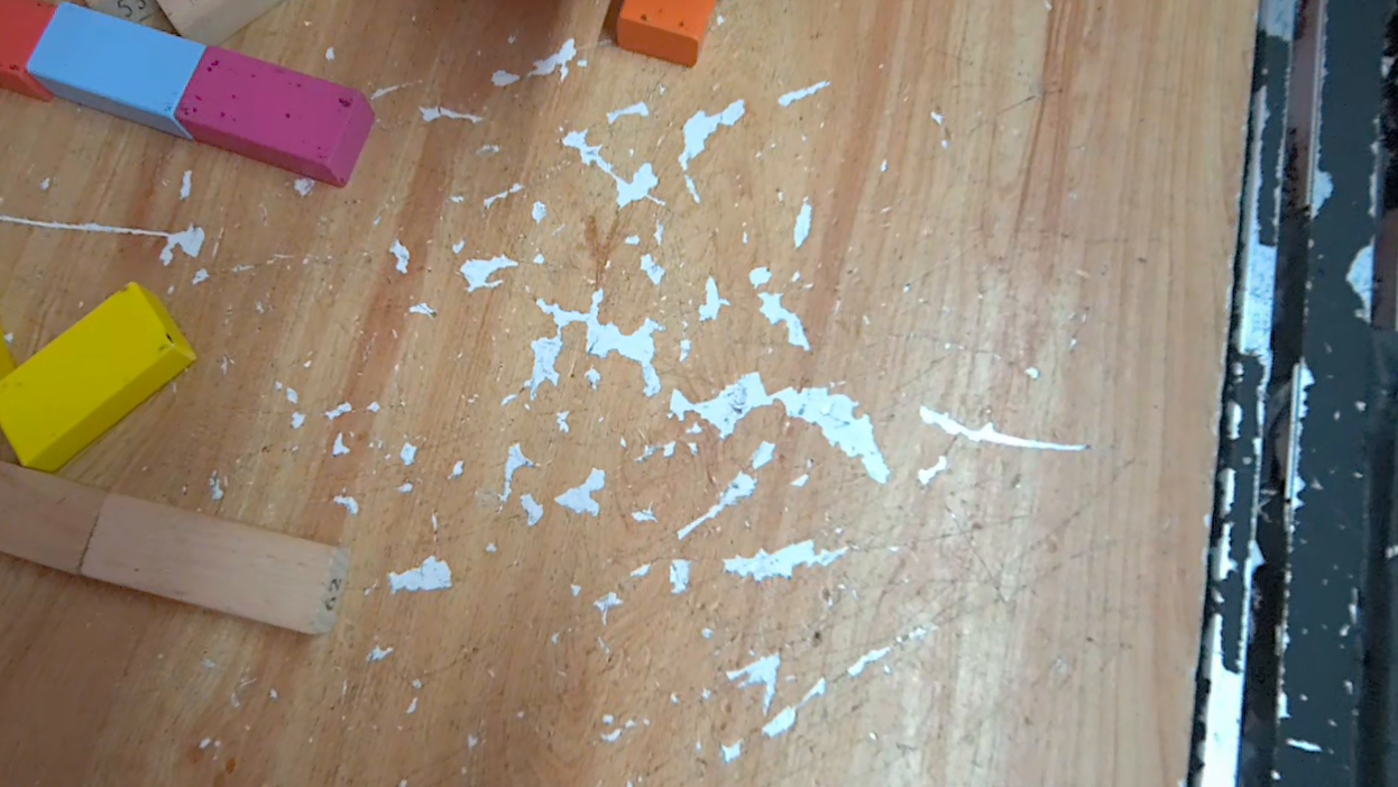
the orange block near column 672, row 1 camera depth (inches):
10
